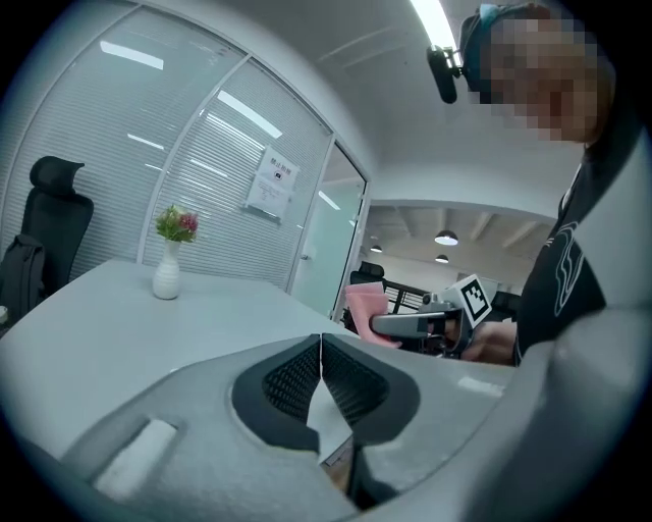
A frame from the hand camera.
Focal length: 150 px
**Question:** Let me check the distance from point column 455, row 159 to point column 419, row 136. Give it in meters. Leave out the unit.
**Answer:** 0.87

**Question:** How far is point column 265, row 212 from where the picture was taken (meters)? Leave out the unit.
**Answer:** 1.14

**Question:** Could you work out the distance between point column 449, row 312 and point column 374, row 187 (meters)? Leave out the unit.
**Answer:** 2.71

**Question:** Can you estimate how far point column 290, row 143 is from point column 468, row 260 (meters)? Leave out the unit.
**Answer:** 5.13

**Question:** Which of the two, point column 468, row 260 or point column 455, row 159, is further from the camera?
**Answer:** point column 468, row 260

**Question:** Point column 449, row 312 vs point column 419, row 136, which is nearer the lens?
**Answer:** point column 449, row 312

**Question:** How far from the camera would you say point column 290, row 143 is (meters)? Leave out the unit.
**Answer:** 1.16

